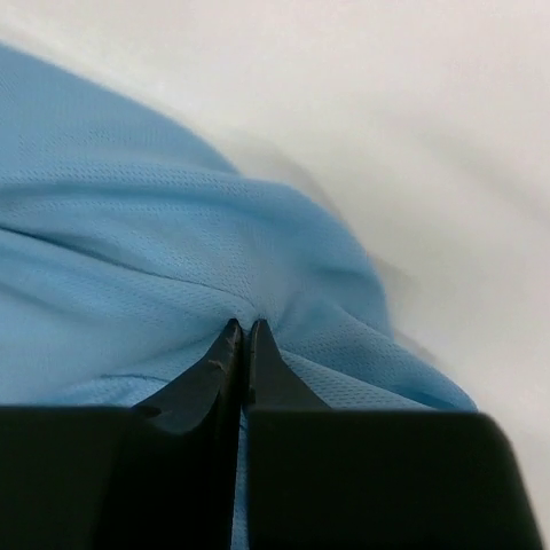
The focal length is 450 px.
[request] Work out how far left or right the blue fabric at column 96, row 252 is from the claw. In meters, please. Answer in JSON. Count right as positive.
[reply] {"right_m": -0.054}
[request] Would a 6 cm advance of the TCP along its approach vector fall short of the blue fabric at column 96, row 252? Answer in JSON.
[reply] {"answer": false}
